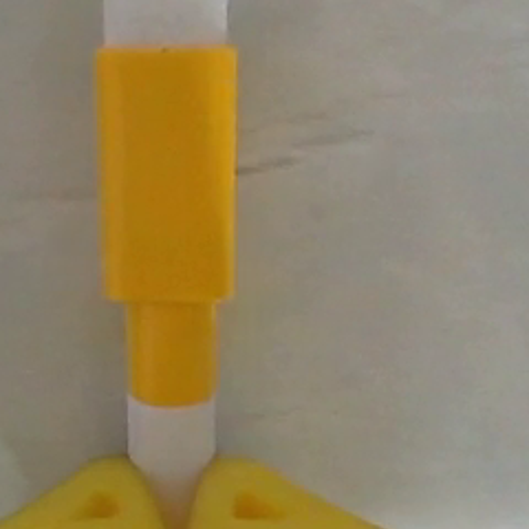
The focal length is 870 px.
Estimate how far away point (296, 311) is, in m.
0.092
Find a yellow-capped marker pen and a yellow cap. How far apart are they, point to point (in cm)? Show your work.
Yellow-capped marker pen: at (168, 417), depth ≈ 8.4 cm
Yellow cap: at (164, 175), depth ≈ 7.8 cm
Gap in the image plane ≈ 2.4 cm
Depth gap = 8.4 − 7.8 = 0.6 cm
Straight-line distance = √(gap in the image plane² + depth gap²) = √(2.4² + 0.6²) = 2.5 cm
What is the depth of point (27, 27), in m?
0.087
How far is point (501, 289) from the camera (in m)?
0.093
